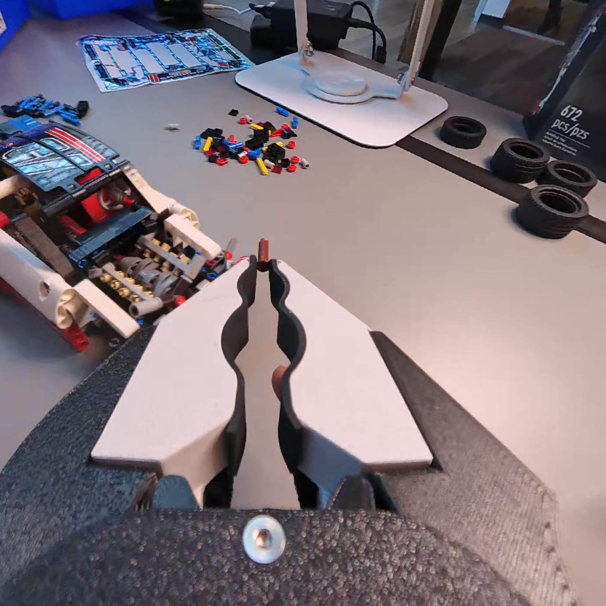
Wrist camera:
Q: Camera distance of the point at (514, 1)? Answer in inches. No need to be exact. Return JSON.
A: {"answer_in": 121}
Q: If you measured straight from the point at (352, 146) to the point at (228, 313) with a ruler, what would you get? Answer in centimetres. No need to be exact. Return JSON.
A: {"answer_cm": 32}
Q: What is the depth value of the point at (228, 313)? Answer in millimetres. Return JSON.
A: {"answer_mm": 99}
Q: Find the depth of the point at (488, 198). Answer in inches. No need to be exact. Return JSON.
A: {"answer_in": 13}
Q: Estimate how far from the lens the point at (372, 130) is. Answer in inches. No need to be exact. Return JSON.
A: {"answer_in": 15}
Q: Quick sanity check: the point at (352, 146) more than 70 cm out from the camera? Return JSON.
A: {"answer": false}
